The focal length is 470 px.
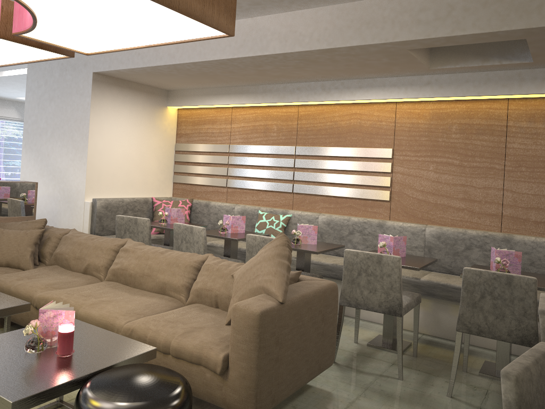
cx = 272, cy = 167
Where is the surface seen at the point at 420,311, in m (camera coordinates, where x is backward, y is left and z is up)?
(-3.86, -1.21, -1.18)

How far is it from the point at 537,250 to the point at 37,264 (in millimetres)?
3927

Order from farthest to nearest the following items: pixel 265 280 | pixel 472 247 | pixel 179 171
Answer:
pixel 179 171, pixel 472 247, pixel 265 280

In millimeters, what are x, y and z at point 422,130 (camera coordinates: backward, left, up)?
(-4360, -1393, 340)

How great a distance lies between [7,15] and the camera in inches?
104

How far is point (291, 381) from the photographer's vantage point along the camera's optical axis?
2.33 m

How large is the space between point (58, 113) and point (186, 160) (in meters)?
1.55

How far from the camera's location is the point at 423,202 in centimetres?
433

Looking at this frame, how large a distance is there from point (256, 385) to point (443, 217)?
8.93ft

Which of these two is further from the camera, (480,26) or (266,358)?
(480,26)

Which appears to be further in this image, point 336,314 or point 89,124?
point 89,124

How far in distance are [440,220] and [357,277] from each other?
1.53 meters

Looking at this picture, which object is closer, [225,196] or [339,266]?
[339,266]

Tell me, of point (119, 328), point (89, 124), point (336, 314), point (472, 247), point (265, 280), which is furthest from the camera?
point (89, 124)

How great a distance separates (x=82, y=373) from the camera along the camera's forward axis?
184 centimetres

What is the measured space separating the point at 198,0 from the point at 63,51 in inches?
51.2

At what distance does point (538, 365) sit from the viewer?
1312 mm

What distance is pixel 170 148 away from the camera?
597 centimetres

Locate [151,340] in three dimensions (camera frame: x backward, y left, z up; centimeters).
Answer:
(-242, 62, -89)

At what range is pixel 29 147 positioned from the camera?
556cm

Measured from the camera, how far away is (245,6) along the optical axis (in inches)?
143

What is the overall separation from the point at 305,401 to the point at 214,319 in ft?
2.18

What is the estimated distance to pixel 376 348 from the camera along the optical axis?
344 cm
